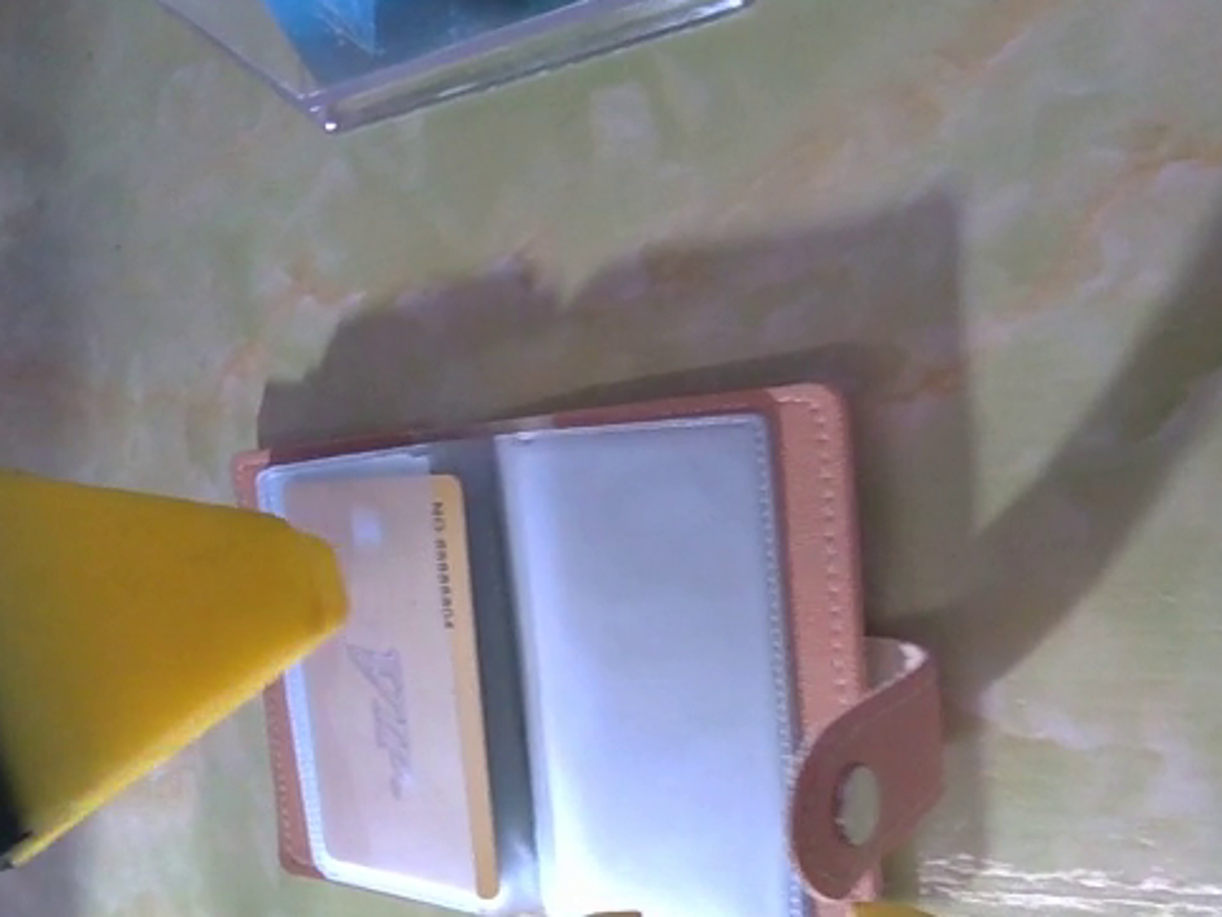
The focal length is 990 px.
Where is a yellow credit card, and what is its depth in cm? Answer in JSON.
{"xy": [402, 822], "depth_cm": 20.6}
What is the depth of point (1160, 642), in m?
0.141
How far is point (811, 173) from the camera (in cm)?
15.7
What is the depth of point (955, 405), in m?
0.151
